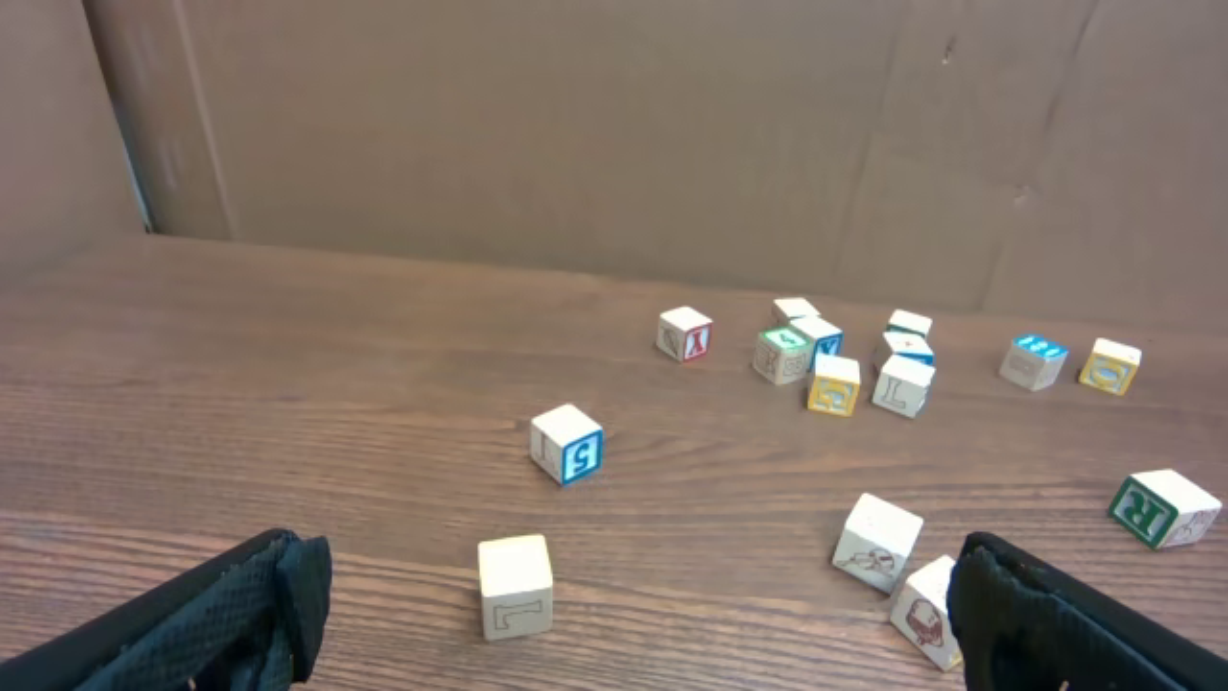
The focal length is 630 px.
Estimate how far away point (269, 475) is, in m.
0.353
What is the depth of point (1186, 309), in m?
0.596
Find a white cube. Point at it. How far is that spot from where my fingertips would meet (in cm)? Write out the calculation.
Where the fingertips would meet: at (610, 567), depth ≈ 9.5 cm
White cube: at (906, 377), depth ≈ 43.2 cm
Forward = object depth - fingertip depth = 43.2 - 9.5 = 33.7 cm
Right of the fingertips ≈ 20.3 cm
Down from the fingertips ≈ -1.3 cm
Straight-line distance = √(forward² + right² + down²) = √(33.7² + 20.3² + (-1.3)²) = 39.4 cm
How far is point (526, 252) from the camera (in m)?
0.654
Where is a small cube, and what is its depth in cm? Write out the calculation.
Pixel: (879, 534)
Edge pixels: (858, 578), (894, 506)
Apparent size = √((894 - 858)² + (578 - 506)²) = 80 px
True size ≈ 4.0 cm
Depth = focal length × true size / apparent size = 630 × 4.0 / 80 = 31.5 cm
